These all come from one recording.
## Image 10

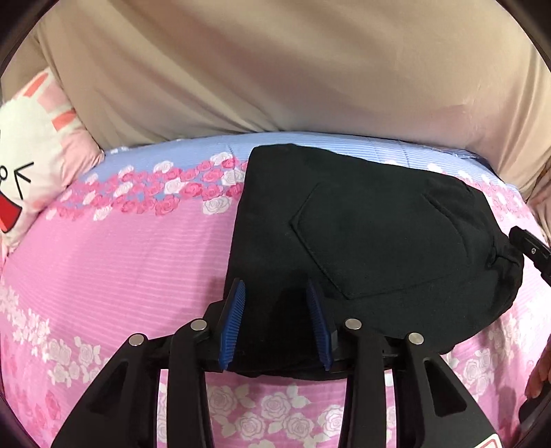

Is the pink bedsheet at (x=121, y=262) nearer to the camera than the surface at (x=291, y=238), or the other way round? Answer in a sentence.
Between the surface at (x=291, y=238) and the pink bedsheet at (x=121, y=262), the one more in the foreground is the surface at (x=291, y=238).

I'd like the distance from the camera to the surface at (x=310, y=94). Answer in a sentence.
The surface at (x=310, y=94) appears at a camera distance of 0.267 m.

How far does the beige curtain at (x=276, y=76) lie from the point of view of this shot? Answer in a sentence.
The scene depth at the beige curtain at (x=276, y=76) is 0.242 m.

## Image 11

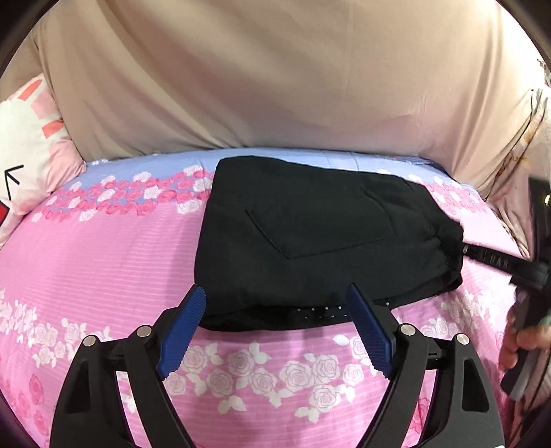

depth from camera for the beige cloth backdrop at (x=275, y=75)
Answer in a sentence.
The estimated depth of the beige cloth backdrop at (x=275, y=75) from the camera is 0.264 m.

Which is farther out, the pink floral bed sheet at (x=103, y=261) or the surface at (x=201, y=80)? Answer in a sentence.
Of the pink floral bed sheet at (x=103, y=261) and the surface at (x=201, y=80), the one farther from the camera is the surface at (x=201, y=80).

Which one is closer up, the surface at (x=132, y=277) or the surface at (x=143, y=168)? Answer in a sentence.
For the surface at (x=132, y=277) versus the surface at (x=143, y=168), closer to the camera is the surface at (x=132, y=277).

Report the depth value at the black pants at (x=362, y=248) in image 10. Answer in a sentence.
Measured from the camera, the black pants at (x=362, y=248) in image 10 is 0.156 m away.

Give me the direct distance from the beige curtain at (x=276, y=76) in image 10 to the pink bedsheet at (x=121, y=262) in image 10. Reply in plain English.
Straight-line distance, the beige curtain at (x=276, y=76) in image 10 to the pink bedsheet at (x=121, y=262) in image 10: 0.311 m.

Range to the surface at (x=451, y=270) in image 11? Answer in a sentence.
Relative to the camera, the surface at (x=451, y=270) in image 11 sits at a depth of 0.181 m.

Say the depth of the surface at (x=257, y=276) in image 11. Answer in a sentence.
The distance between the camera and the surface at (x=257, y=276) in image 11 comes out to 0.158 m.

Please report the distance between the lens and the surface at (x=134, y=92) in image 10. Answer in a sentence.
The surface at (x=134, y=92) in image 10 has a depth from the camera of 0.257 m.

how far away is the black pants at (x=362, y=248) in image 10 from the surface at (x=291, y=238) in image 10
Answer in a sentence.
distance from the surface at (x=291, y=238) in image 10 to the black pants at (x=362, y=248) in image 10 is roughly 0.056 m

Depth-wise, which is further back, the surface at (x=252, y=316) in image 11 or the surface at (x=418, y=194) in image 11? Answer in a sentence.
Looking at the surface at (x=252, y=316) in image 11 and the surface at (x=418, y=194) in image 11, the one further back is the surface at (x=418, y=194) in image 11.

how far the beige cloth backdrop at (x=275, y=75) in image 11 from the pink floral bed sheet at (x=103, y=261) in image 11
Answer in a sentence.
The real-world distance between the beige cloth backdrop at (x=275, y=75) in image 11 and the pink floral bed sheet at (x=103, y=261) in image 11 is approximately 0.354 m.

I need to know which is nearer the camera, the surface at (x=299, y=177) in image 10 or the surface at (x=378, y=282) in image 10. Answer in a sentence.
Between the surface at (x=299, y=177) in image 10 and the surface at (x=378, y=282) in image 10, the one more in the foreground is the surface at (x=378, y=282) in image 10.

